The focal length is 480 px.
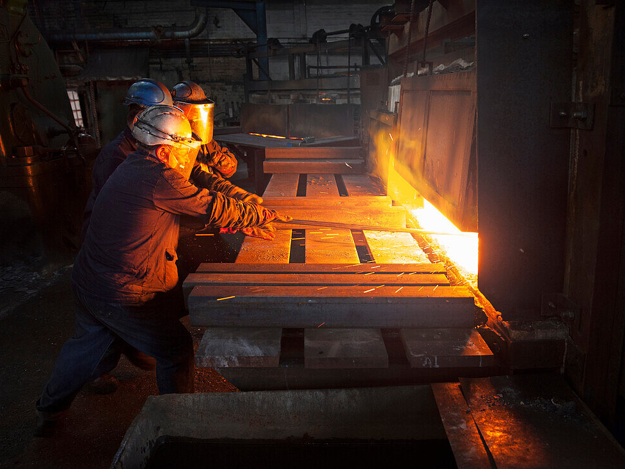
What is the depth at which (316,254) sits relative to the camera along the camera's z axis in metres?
2.37

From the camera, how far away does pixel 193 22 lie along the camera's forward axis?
13922 mm

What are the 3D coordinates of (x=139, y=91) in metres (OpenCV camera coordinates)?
(-1.25, -1.04, 3.44)

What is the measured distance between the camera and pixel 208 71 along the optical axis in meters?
14.7

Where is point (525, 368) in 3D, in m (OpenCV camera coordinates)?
(0.77, 0.49, 1.75)

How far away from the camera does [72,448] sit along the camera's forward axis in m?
2.59

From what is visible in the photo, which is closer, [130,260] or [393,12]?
[130,260]

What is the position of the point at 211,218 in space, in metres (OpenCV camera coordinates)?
(-0.51, -0.08, 2.40)

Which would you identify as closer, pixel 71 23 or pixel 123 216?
pixel 123 216

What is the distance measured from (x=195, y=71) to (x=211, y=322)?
1434 centimetres

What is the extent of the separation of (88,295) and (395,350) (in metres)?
1.52

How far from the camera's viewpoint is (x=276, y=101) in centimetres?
953

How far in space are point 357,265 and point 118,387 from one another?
6.63ft

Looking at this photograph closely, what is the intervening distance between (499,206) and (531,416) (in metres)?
0.71

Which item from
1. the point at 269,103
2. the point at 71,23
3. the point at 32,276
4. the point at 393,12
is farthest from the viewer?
the point at 71,23

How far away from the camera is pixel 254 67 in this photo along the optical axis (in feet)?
48.6

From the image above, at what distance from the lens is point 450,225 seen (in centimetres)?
328

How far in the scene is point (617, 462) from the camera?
4.59 ft

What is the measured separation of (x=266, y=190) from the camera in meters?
3.54

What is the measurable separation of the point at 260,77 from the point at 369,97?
702 cm

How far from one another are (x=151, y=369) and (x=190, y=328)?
0.89m

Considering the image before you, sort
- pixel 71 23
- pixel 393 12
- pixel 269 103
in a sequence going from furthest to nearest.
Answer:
pixel 71 23
pixel 269 103
pixel 393 12

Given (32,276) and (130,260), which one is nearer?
(130,260)
